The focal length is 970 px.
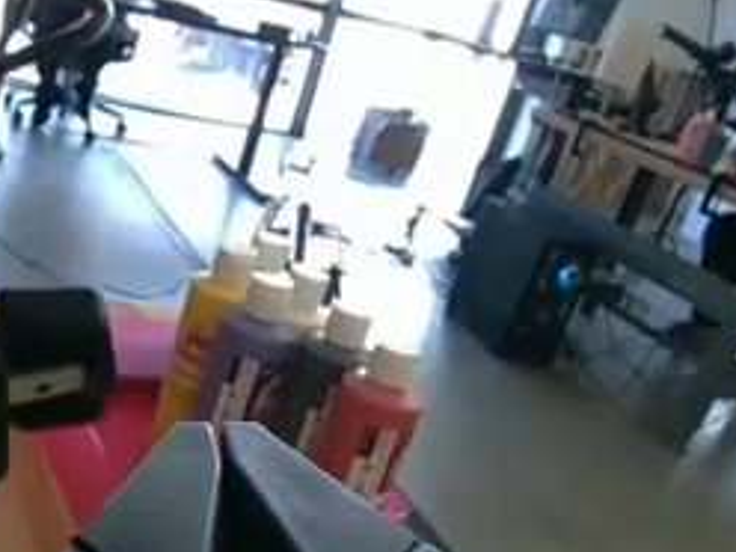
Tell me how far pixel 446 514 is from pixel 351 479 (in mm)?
2006

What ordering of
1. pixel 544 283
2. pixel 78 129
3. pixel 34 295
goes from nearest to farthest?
1. pixel 34 295
2. pixel 544 283
3. pixel 78 129

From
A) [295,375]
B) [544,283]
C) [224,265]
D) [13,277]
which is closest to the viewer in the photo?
[295,375]

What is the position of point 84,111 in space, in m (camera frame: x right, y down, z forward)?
(-1.393, -0.819, 4.622)

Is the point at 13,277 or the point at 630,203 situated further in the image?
the point at 630,203

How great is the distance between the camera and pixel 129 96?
15.181ft

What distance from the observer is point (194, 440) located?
9.7 cm

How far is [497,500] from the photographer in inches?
105.04

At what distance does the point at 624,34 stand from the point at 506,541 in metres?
2.271

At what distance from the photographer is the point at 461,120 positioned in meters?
4.991

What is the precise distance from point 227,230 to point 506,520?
1.928 metres

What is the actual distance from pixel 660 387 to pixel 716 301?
0.409m

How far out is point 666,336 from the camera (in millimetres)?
3690

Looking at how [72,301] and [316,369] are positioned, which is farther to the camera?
[316,369]

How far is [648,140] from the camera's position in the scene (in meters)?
3.818

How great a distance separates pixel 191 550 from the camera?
2.84 inches

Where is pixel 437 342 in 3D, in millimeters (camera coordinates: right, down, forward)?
(234, 247, 3697)

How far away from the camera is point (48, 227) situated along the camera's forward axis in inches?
133.01

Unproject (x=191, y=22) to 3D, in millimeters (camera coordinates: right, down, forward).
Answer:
(-809, -1159, 4377)

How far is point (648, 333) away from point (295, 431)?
10.933 feet

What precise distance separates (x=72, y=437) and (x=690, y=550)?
96.93 inches

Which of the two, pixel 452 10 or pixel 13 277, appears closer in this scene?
pixel 13 277

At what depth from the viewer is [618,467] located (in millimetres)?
3119
